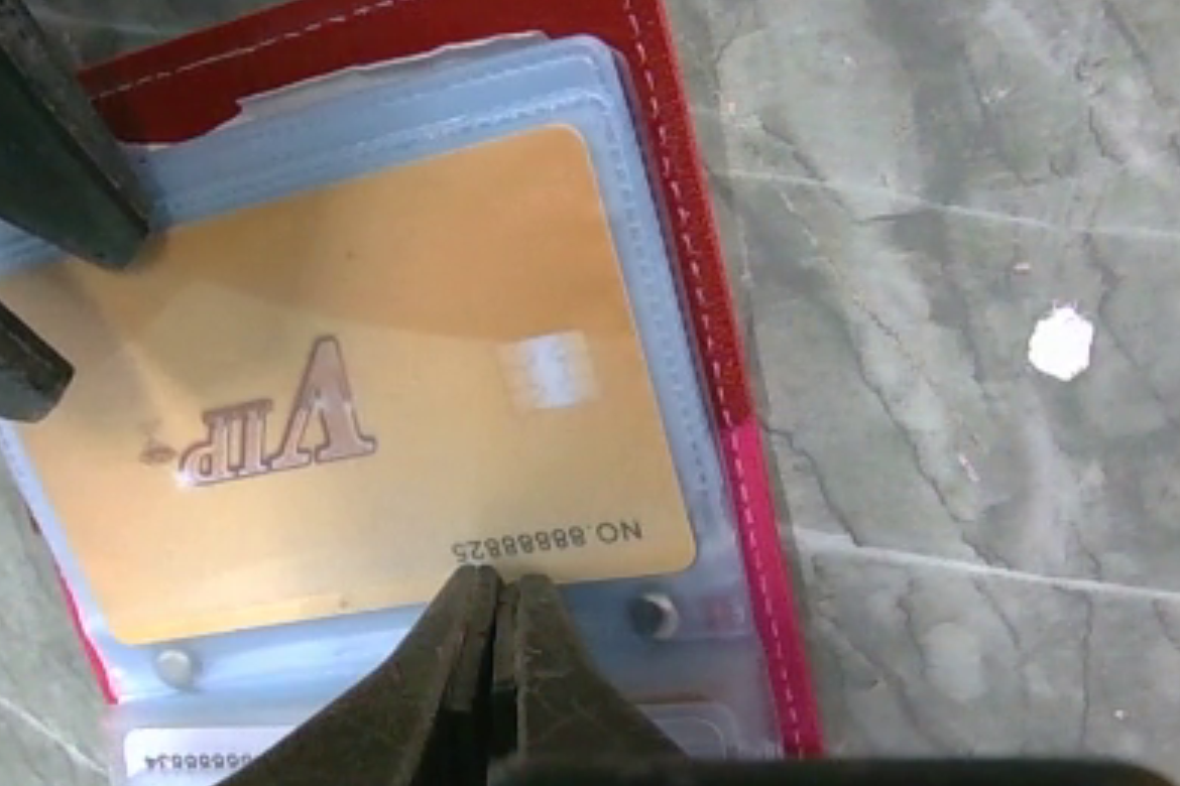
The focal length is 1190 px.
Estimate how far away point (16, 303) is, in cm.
15.0
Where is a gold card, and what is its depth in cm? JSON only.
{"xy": [367, 382], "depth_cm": 14.1}
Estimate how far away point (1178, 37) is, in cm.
11.6
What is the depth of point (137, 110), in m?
0.14
